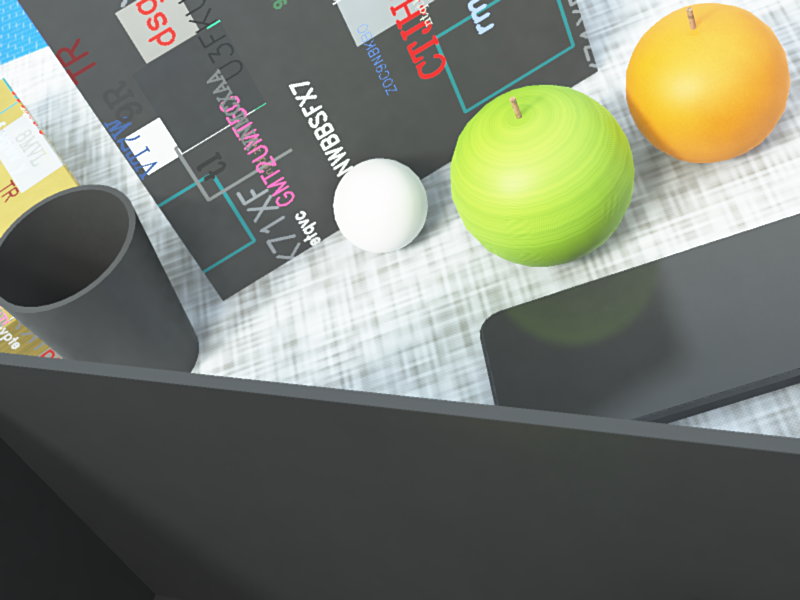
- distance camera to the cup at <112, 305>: 58.8 cm.
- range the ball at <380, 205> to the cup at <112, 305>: 12.4 cm.
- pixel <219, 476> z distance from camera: 45.0 cm.
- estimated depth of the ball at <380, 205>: 62.1 cm.
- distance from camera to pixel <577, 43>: 66.5 cm.
